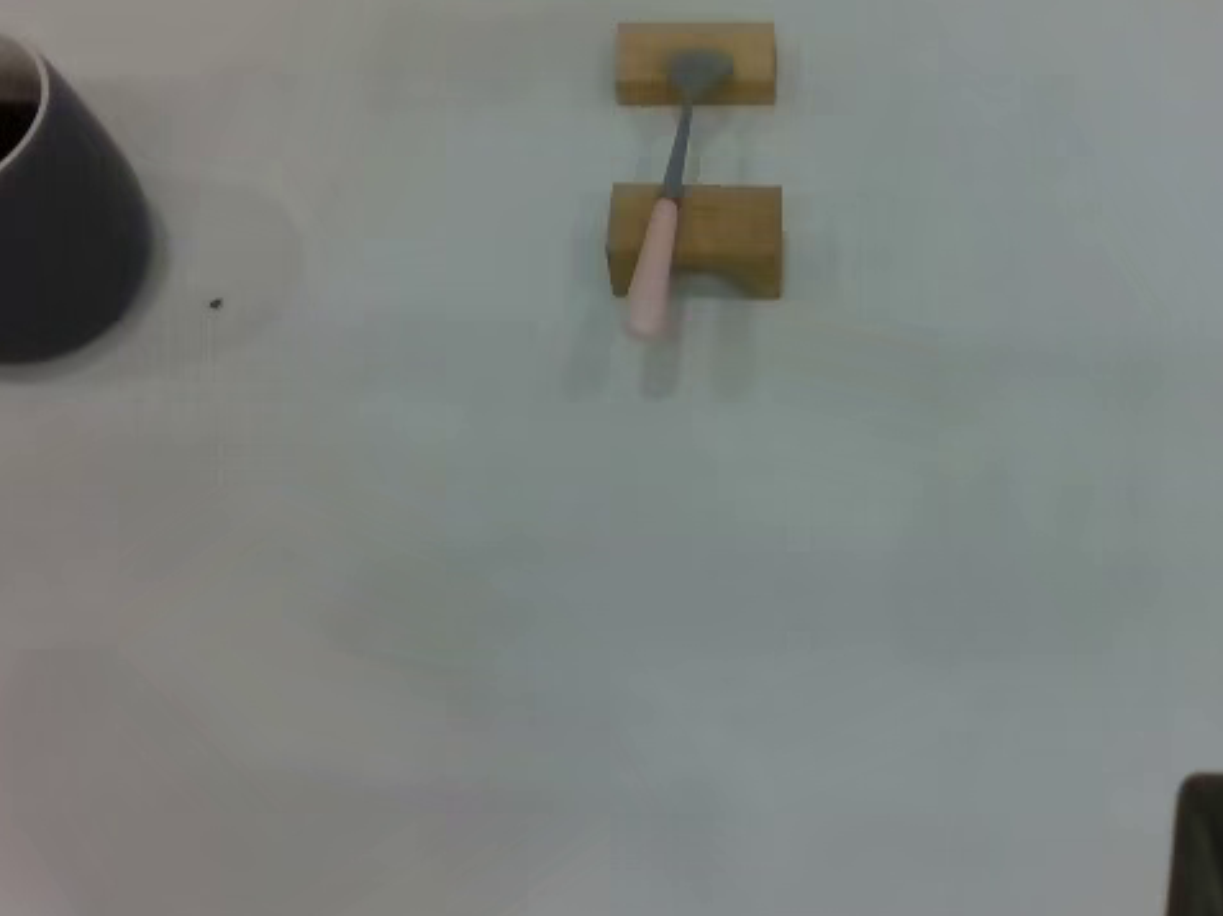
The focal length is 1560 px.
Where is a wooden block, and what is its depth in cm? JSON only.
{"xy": [647, 47], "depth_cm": 60.0}
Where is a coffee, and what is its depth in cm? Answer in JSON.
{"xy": [1, 134], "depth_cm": 53.0}
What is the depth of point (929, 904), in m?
0.459
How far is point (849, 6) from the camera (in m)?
0.628
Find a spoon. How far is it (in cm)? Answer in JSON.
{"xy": [698, 73], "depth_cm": 59.1}
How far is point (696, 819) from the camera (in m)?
0.471
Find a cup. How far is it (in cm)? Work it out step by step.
Position in the image: (52, 232)
Opposite edges: (53, 67), (53, 357)
Span in pixels = 357 - 67 = 290 px
True span ≈ 10.1 cm
Distance = focal length · true span / span in pixels = 1560 · 10.1 / 290 = 54.3 cm
